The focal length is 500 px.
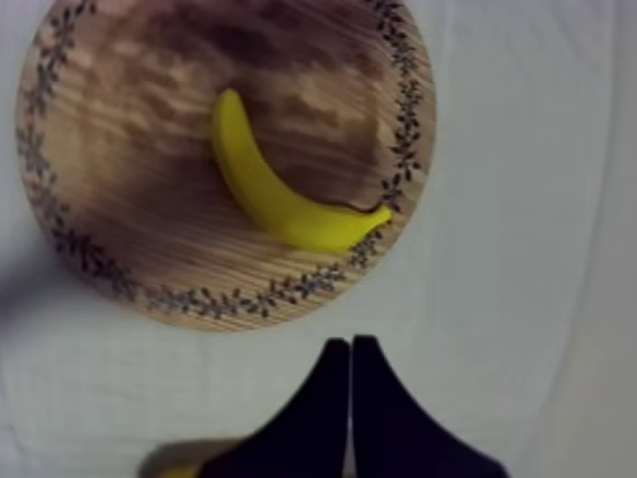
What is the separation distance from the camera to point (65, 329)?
330 millimetres

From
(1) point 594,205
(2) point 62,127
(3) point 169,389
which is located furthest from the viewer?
(1) point 594,205

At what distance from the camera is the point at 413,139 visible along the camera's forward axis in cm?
35.7

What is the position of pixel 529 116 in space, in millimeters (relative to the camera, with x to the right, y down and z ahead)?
(180, -107, 390)

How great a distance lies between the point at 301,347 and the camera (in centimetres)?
38.3

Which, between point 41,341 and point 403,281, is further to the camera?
point 403,281

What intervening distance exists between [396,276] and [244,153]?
161 mm

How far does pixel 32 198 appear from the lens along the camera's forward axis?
295 mm

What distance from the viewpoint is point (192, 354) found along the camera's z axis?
1.184ft

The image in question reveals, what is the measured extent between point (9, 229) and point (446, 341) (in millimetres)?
366

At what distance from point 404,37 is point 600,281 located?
0.308 metres

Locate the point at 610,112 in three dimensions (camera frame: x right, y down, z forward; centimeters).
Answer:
(28.3, -12.6, 41.1)

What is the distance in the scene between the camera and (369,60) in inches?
13.40

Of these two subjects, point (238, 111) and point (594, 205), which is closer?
point (238, 111)

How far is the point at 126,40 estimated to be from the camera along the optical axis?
0.296m

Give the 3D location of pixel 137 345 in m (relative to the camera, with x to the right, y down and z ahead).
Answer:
(-0.136, 0.078, 0.347)

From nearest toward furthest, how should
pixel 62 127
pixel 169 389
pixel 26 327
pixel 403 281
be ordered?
pixel 62 127 → pixel 26 327 → pixel 169 389 → pixel 403 281

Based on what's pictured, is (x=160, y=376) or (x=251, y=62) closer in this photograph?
(x=251, y=62)

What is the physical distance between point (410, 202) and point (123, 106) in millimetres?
218

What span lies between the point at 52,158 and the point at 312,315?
0.224 metres

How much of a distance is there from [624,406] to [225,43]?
47.9 centimetres

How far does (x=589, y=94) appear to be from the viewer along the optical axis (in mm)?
402

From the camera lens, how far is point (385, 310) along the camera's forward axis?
395 mm
